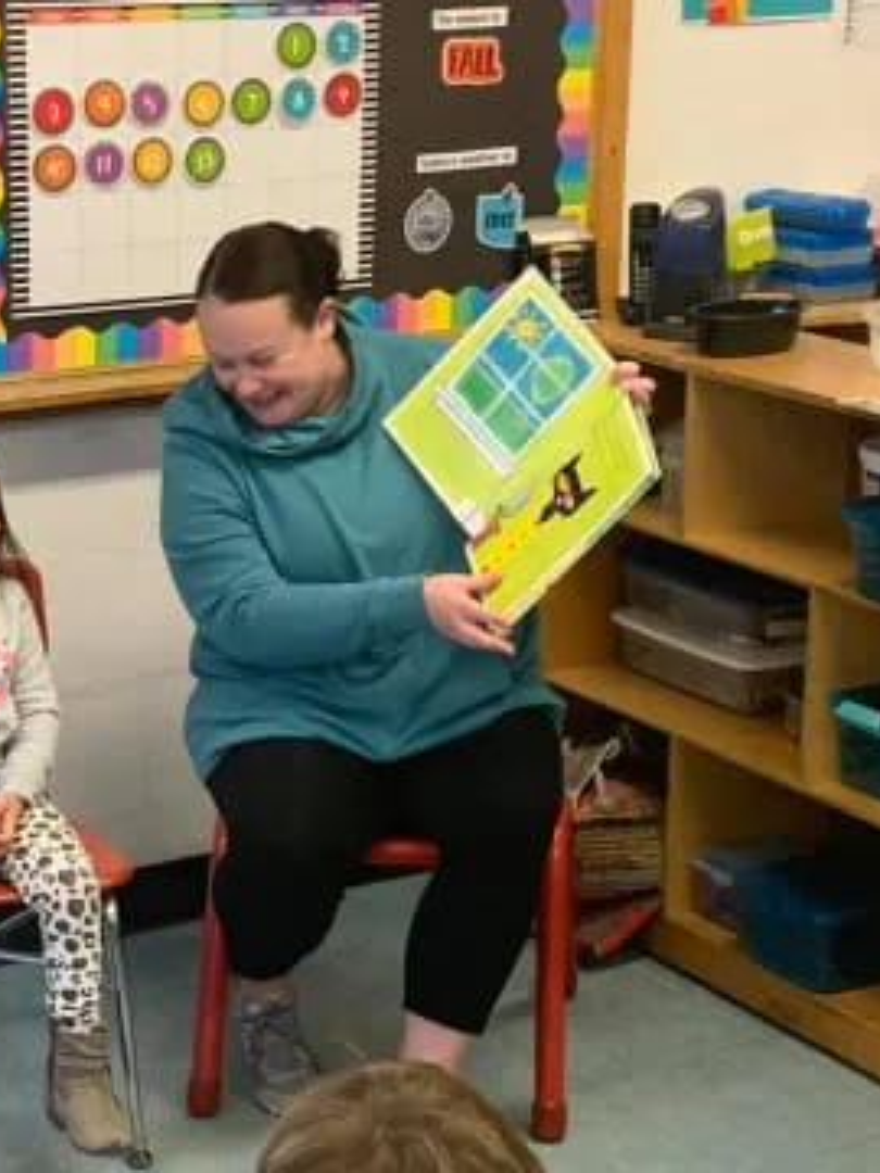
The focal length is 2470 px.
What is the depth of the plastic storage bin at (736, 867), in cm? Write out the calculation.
Edge pixels: (791, 839), (719, 923)
Actual size ~ 15.0 cm
Size in the image = sqrt((791 - 719)**2 + (923 - 839)**2) = 111 px
Depth = focal length * actual size / size in the image = 2470 * 15.0 / 111 = 333.8 cm
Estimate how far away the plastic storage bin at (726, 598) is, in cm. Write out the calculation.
Edge pixels: (623, 567), (805, 627)
Actual size ~ 26.2 cm
Size in the image = sqrt((805 - 623)**2 + (627 - 567)**2) = 192 px
Depth = focal length * actual size / size in the image = 2470 * 26.2 / 192 = 337.1 cm
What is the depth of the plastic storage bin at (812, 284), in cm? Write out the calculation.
Edge pixels: (763, 281), (875, 284)
Actual size ~ 16.1 cm
Size in the image = sqrt((875 - 763)**2 + (284 - 281)**2) = 112 px
Depth = focal length * actual size / size in the image = 2470 * 16.1 / 112 = 355.1 cm
